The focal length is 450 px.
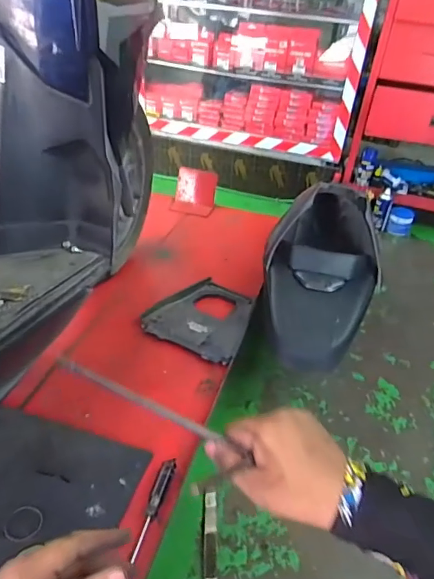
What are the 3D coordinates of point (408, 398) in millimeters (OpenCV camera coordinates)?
(529, 300, 1255)

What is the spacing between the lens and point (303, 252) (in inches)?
46.07

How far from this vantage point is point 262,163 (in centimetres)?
212.8

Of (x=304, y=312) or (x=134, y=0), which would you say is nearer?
(x=134, y=0)

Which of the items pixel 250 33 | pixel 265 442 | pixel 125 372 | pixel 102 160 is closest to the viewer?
pixel 265 442

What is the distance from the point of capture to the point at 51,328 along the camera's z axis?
74.0cm

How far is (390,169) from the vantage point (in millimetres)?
2186

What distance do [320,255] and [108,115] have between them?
626 mm

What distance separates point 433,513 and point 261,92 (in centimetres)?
194.3

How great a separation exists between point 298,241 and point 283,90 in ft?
3.118

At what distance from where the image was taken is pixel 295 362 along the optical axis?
983 mm

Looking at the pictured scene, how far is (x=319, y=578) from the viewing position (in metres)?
0.853

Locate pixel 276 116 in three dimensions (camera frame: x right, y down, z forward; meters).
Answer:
(0.269, -0.777, 2.044)

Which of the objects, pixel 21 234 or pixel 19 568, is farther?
pixel 21 234

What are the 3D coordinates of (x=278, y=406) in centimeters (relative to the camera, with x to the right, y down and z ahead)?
(16.6, 31.4, 122.5)

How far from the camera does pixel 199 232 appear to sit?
1641 mm

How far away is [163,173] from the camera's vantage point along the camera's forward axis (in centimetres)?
236.1

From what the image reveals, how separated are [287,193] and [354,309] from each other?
4.034 feet

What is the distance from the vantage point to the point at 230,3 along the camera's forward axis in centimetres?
190.7

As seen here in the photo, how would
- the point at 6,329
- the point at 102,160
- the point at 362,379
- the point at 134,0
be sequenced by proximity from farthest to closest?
the point at 362,379 > the point at 102,160 > the point at 134,0 > the point at 6,329

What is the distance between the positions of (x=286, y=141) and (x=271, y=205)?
0.307 metres

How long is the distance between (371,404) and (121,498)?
741 mm

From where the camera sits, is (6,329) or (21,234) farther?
(21,234)
